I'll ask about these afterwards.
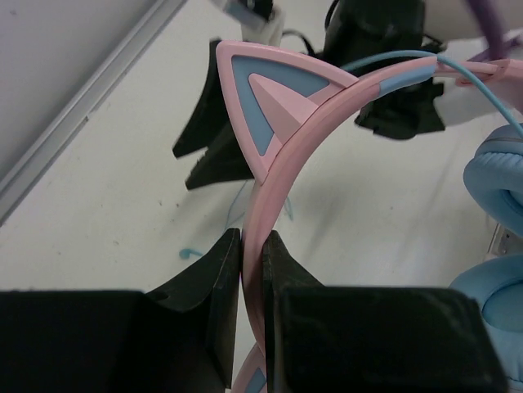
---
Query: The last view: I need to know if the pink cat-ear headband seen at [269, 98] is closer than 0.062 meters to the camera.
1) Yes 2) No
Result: 2
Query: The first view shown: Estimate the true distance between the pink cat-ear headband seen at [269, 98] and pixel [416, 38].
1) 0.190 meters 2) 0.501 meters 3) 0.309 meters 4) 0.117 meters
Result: 1
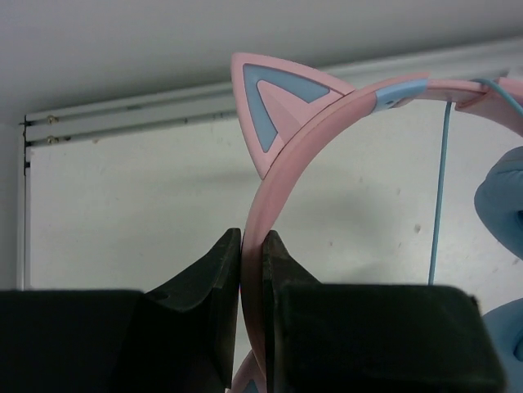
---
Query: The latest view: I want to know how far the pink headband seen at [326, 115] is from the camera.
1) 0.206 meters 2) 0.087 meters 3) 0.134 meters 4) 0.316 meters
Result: 3
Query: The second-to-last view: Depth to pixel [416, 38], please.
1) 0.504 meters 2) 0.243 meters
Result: 2
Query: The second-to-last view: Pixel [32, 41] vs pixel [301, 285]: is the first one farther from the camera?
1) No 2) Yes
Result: 2
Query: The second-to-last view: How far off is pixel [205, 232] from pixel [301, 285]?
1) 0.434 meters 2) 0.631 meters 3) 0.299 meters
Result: 1
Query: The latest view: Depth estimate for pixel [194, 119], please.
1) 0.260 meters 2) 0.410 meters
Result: 2
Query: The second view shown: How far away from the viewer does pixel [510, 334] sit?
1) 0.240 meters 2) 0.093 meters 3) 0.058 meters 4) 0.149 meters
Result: 4
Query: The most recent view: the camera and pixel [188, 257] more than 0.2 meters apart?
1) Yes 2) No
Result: 1
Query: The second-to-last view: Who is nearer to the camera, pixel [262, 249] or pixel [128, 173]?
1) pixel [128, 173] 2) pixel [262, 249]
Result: 2
